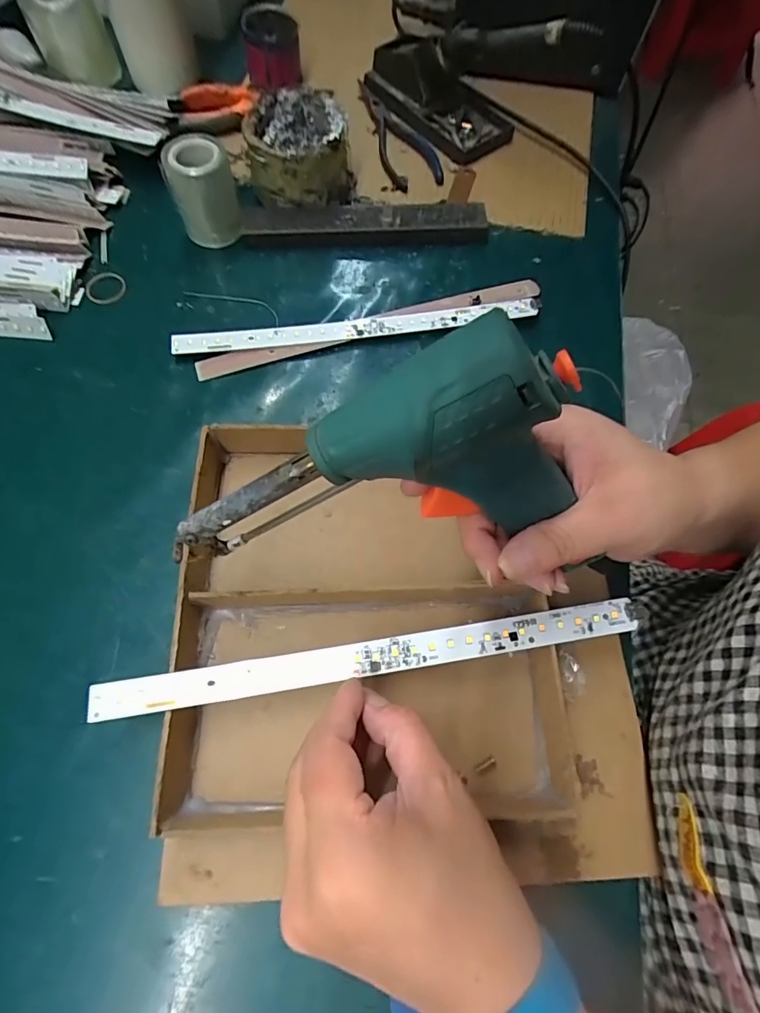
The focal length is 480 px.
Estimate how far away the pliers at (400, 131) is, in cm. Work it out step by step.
Edge pixels: (359, 81), (441, 186)
Physical size across the line of sight: about 12.9 cm
Size in the image = sqrt((441 - 359)^2 + (186 - 81)^2) = 133 px
Depth = focal length * physical size / size in the image = 480 * 12.9 / 133 = 46.6 cm
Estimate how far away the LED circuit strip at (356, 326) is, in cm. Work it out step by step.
Edge pixels: (169, 349), (538, 310)
Physical size across the line of sight: about 28.9 cm
Size in the image = sqrt((538 - 169)^2 + (349 - 310)^2) = 371 px
Depth = focal length * physical size / size in the image = 480 * 28.9 / 371 = 37.4 cm
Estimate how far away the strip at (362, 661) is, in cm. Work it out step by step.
Edge pixels: (87, 706), (642, 613)
Physical size across the line of sight: about 29.4 cm
Size in the image = sqrt((642 - 87)^2 + (706 - 613)^2) = 563 px
Depth = focal length * physical size / size in the image = 480 * 29.4 / 563 = 25.1 cm
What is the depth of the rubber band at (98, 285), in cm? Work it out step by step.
Edge pixels: (84, 288), (126, 288)
Physical size across the line of sight: about 3.4 cm
Size in the image = 126 - 84 = 42 px
Depth = focal length * physical size / size in the image = 480 * 3.4 / 42 = 38.9 cm
